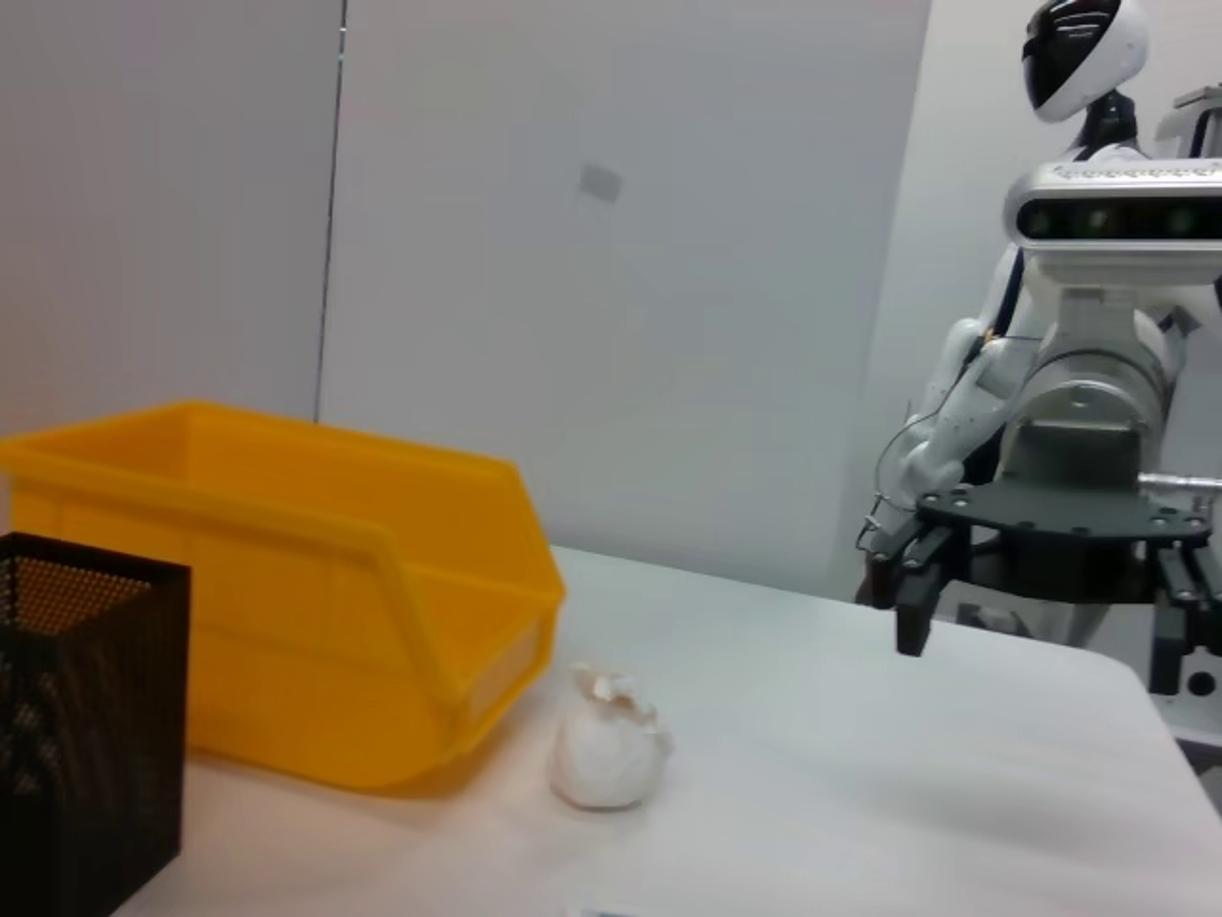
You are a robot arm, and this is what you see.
The width across the paper ball works out to 5.1 cm.
The camera is separated from the pen holder by 35.6 cm.
distance from the paper ball at (608, 742) to the trash can at (289, 595) is roughly 14.8 cm
